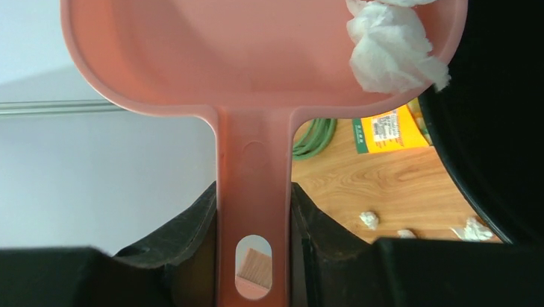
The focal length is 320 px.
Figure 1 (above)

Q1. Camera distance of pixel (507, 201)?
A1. 15 cm

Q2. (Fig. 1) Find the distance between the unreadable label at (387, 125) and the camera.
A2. 46 cm

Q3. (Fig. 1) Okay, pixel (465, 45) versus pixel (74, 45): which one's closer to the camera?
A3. Pixel (74, 45)

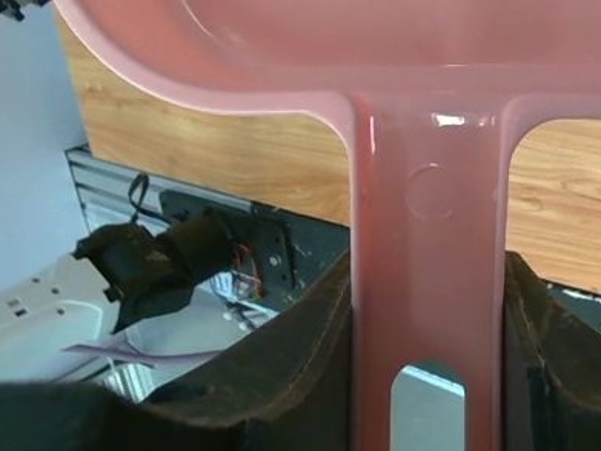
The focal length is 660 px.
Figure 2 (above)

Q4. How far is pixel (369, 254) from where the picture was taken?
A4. 11 cm

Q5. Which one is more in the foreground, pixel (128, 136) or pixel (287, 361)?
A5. Pixel (287, 361)

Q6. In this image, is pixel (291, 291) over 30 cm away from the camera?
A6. Yes

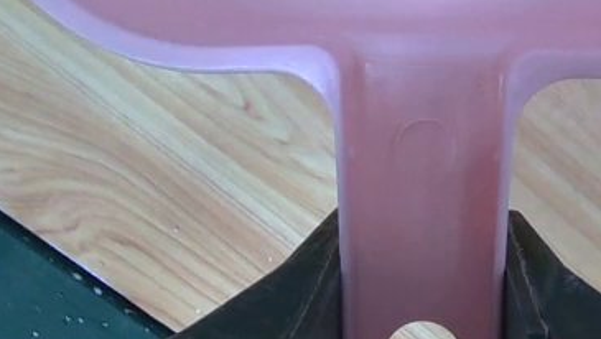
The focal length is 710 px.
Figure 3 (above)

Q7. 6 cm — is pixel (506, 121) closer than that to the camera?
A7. No

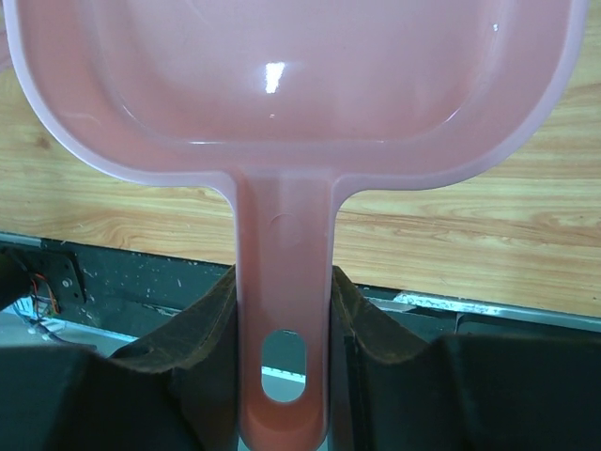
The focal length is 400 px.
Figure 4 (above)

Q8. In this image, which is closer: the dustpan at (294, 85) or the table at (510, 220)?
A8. The dustpan

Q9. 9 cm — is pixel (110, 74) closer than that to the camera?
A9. No

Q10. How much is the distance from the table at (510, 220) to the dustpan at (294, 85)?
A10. 24 cm

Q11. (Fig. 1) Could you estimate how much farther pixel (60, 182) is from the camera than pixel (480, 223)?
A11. 45 cm

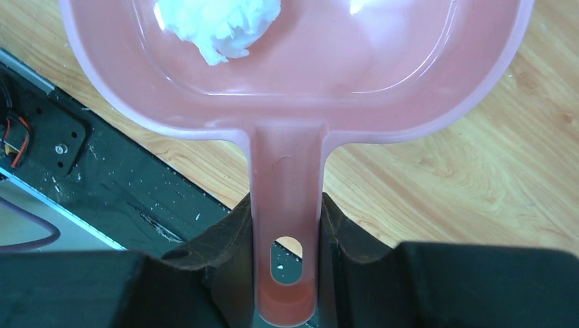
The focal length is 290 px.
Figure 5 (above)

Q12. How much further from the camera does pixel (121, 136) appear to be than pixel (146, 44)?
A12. 18 cm

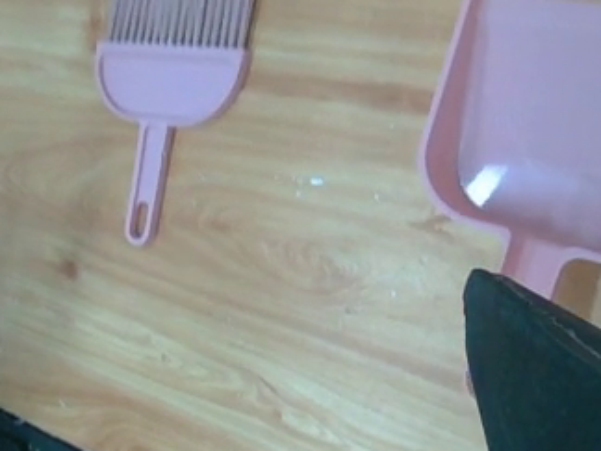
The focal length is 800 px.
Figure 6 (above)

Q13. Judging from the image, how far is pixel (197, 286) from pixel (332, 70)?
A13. 16 cm

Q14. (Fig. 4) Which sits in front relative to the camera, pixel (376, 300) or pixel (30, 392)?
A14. Pixel (30, 392)

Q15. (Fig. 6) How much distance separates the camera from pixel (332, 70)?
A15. 47 cm

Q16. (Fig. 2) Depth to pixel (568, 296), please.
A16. 43 cm

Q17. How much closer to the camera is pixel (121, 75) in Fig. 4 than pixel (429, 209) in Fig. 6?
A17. 32 cm

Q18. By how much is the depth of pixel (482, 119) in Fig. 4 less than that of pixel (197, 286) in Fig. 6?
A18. 39 cm

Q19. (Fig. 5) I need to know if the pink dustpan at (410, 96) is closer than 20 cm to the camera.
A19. Yes

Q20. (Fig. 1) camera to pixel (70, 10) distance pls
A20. 11 cm

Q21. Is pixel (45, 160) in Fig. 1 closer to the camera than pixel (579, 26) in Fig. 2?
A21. No

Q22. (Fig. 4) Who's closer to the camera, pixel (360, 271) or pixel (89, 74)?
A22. Pixel (89, 74)

